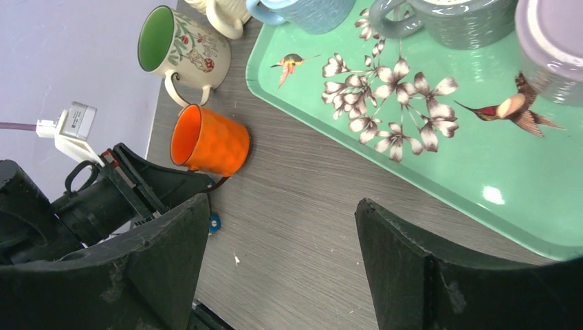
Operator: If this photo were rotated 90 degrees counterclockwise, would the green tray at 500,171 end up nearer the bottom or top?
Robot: top
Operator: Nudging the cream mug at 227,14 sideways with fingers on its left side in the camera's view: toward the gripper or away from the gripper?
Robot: toward the gripper
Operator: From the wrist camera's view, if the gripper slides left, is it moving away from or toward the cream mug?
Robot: toward
